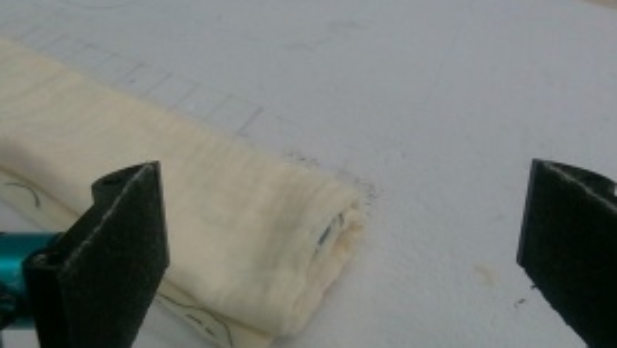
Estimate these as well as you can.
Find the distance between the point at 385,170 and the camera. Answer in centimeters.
The camera is 22.9 cm from the point at 385,170.
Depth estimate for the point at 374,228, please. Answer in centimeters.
About 20.4 cm from the camera.
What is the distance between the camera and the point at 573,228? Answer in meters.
About 0.088 m.
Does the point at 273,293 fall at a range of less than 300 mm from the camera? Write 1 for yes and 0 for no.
1
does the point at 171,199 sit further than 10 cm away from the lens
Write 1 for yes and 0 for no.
1
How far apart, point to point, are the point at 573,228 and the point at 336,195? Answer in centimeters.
Around 9.8 cm.
